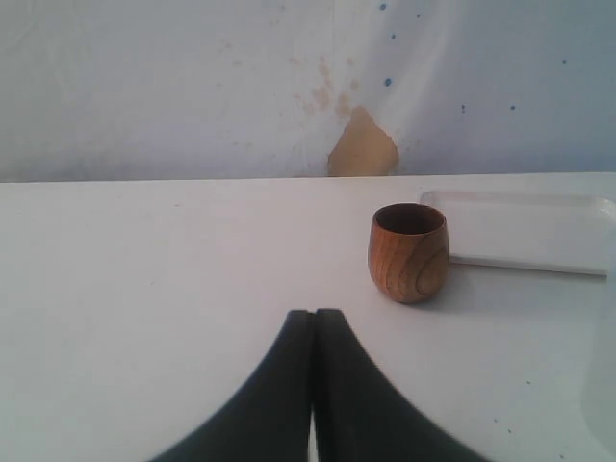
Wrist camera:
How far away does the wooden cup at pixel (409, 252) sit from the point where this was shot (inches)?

15.6in.

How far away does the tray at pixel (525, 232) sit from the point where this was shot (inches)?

21.0in.

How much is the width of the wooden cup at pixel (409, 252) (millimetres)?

69mm.

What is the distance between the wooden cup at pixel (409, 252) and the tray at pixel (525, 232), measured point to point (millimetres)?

207mm.

